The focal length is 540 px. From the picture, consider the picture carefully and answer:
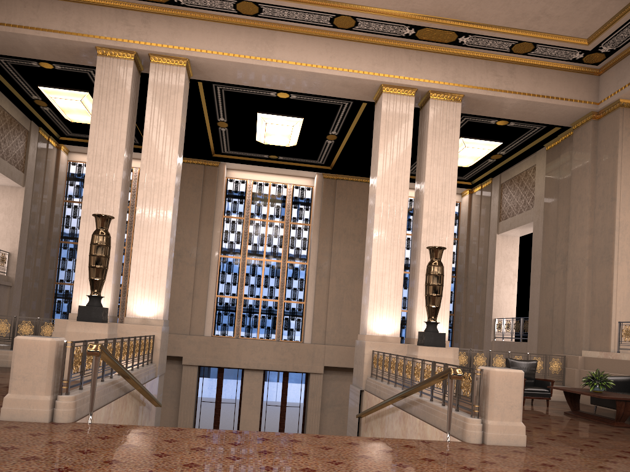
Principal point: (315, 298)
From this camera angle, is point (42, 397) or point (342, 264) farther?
point (342, 264)

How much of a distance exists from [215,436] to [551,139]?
12195 mm

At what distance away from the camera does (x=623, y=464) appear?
524 centimetres

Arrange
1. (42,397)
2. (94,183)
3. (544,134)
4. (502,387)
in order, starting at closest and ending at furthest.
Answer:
(42,397) < (502,387) < (94,183) < (544,134)

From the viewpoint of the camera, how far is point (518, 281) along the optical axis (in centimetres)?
1939

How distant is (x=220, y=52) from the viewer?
35.5ft

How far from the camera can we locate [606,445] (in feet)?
20.6

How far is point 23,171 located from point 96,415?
11514 millimetres

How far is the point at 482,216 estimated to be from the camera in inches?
698

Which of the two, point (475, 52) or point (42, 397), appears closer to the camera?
point (42, 397)

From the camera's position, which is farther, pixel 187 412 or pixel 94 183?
pixel 187 412

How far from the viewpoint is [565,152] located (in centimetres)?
1314

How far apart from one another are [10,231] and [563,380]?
571 inches

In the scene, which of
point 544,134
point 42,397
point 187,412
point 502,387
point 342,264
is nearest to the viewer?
point 42,397

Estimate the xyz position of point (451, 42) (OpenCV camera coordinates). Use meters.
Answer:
(2.83, -5.28, 11.19)

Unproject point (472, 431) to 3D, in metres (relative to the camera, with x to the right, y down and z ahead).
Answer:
(1.68, 1.43, 5.78)

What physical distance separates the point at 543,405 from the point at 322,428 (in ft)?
29.2

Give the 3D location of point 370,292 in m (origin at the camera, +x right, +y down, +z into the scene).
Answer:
(1.13, -0.11, 11.12)

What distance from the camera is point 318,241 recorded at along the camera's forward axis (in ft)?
58.7

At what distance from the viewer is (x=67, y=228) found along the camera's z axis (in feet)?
57.4

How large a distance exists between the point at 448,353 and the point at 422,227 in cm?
301

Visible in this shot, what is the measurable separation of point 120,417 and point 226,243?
1134 centimetres

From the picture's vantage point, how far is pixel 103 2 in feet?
34.7
